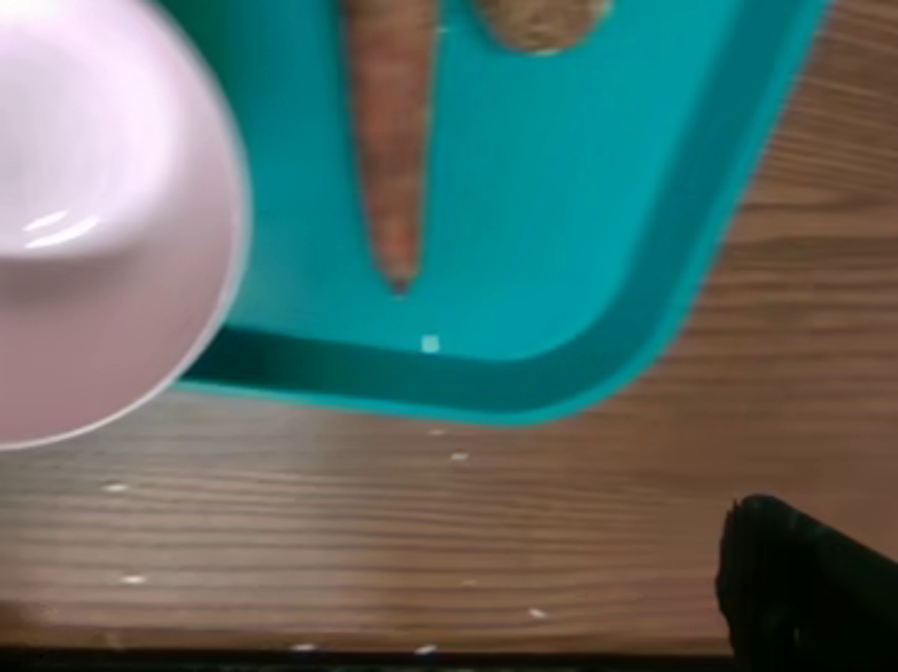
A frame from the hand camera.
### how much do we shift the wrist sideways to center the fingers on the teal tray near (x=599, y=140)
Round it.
right by 7 centimetres

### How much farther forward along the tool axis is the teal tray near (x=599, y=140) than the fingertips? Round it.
15 centimetres

